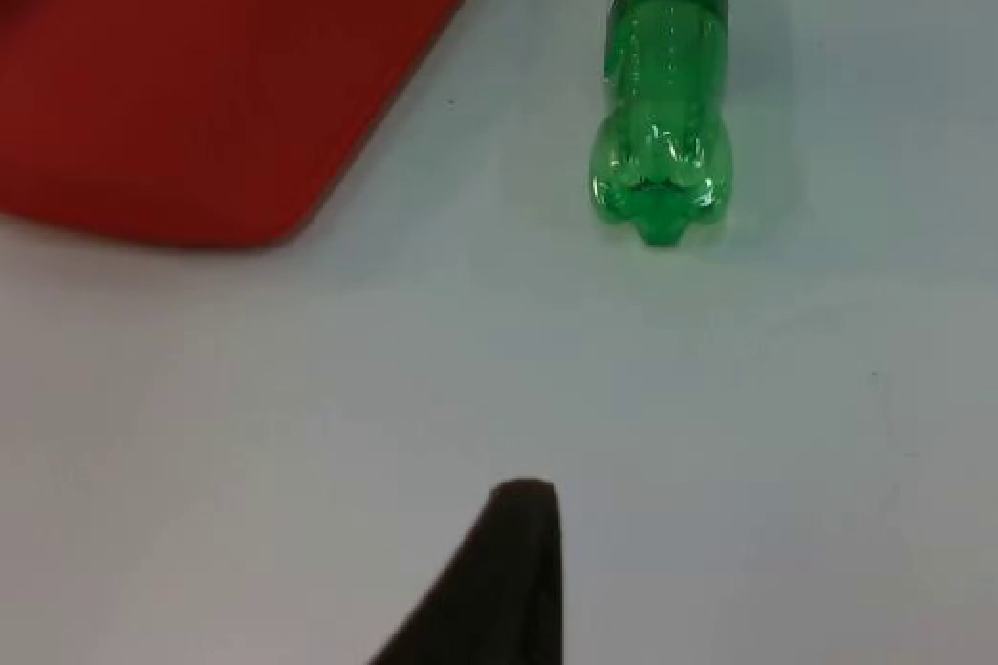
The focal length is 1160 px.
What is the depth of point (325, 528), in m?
0.426
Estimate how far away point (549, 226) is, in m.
0.516
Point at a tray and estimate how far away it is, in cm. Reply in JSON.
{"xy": [222, 0], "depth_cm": 62.6}
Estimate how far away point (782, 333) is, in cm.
47.2
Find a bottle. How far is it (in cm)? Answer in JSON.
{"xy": [660, 153], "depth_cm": 47.5}
